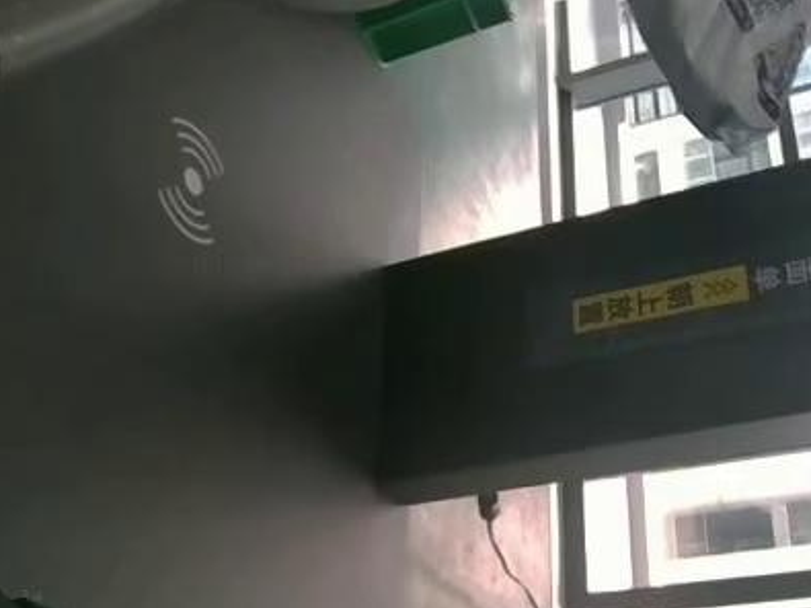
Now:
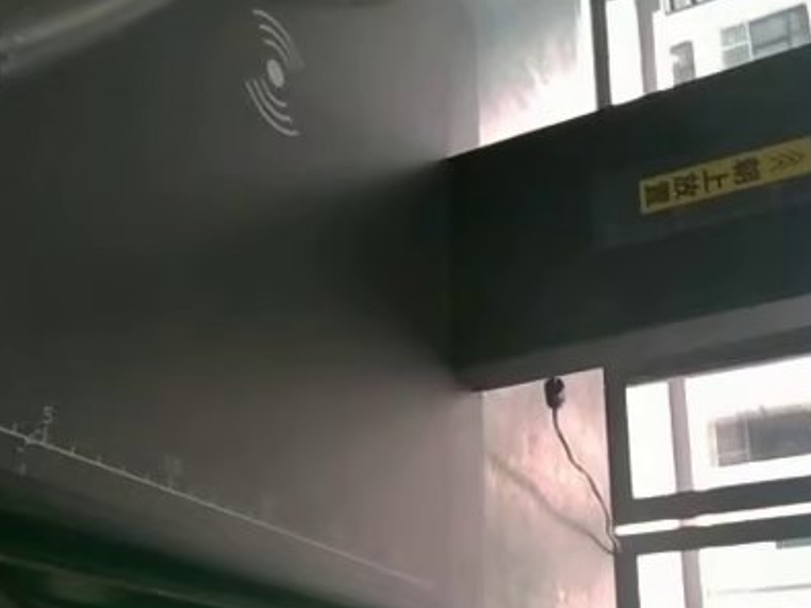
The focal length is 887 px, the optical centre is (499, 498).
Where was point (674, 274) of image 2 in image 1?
[607, 395]
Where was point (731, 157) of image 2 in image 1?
[665, 281]
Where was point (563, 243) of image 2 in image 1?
[496, 358]
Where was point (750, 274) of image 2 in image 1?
[683, 399]
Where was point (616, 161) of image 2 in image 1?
[551, 279]
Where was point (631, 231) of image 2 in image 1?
[563, 350]
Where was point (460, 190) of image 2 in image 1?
[395, 300]
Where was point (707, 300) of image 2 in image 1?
[639, 424]
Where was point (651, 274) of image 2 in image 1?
[584, 394]
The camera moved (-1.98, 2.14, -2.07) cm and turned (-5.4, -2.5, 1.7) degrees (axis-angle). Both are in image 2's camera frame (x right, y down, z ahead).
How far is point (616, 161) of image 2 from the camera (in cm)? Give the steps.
Match in image 1: (551, 279)
Lens distortion: small
Without the rotation = (551, 279) rotated by (5.4, 2.5, -1.7) degrees = (584, 185)
Disparity in x = 584 - 616 = -32 px
Pixels from centre = 584 - 499 = 85 px
Depth = (focal length * move right - pixels from centre * move ahead) / disparity = (887 * (-1.98) - 85 * (-2.07)) / (-32) = (-1756.26 - (-175.95)) / (-32) = -1580.31 / (-32) = 49.4 cm
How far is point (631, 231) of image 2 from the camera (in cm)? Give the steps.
Match in image 1: (563, 350)
Lens distortion: small
Without the rotation = (563, 350) rotated by (5.4, 2.5, -1.7) degrees = (598, 259)
Disparity in x = 598 - 631 = -33 px
Pixels from centre = 598 - 499 = 99 px
Depth = (focal length * move right - pixels from centre * move ahead) / disparity = (887 * (-1.98) - 99 * (-2.07)) / (-33) = (-1756.26 - (-204.93)) / (-33) = -1551.33 / (-33) = 47.0 cm
